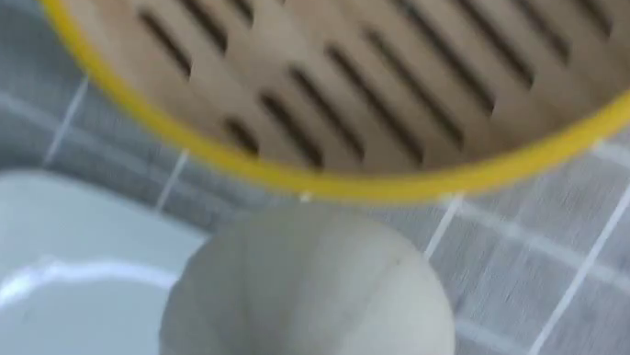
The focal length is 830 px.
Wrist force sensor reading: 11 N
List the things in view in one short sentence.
There is a round slotted item with a rim, a pale rounded object and a smooth dish-like item on a surface with a grid pattern.

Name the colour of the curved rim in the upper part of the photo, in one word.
Yellow

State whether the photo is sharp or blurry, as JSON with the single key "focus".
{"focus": "blurry"}

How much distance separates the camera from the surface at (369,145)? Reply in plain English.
The camera sees the surface at (369,145) at a depth of 27.6 centimeters.

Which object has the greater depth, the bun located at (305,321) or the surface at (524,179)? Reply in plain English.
Of the bun located at (305,321) and the surface at (524,179), the one with the larger depth is the surface at (524,179).

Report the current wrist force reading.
11 N

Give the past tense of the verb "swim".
Swam

